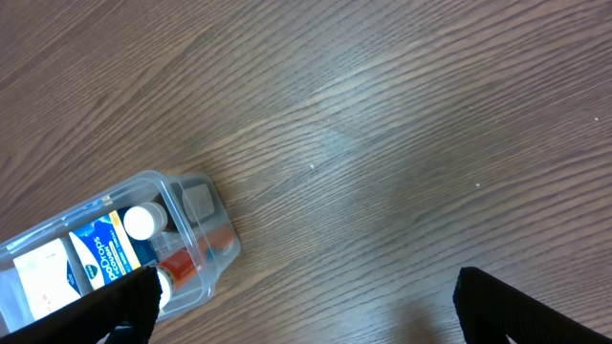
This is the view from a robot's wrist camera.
Question: does the container near (x=184, y=191) fall within 360 mm of gripper tips
Write 1 for yes and 0 for no.
Answer: 1

